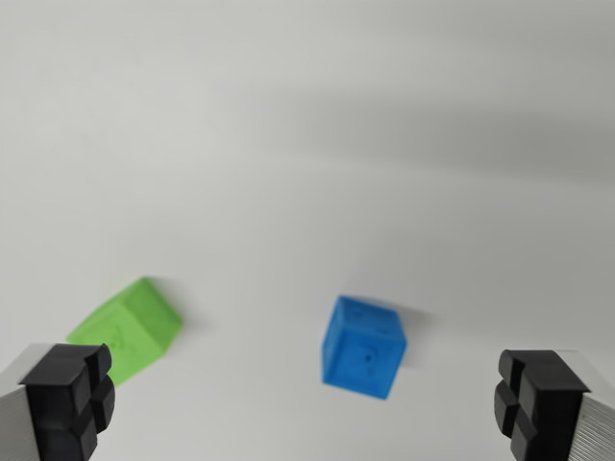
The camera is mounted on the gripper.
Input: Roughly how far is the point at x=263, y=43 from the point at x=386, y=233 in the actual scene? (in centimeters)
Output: Around 17.6 cm.
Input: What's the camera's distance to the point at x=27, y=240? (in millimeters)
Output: 410 mm, roughly.
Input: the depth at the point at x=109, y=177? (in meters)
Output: Depth: 0.393 m.
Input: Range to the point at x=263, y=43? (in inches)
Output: 14.3 in.
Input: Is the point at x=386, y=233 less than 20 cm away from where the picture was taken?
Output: no
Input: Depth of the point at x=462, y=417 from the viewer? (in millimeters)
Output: 447 mm from the camera.
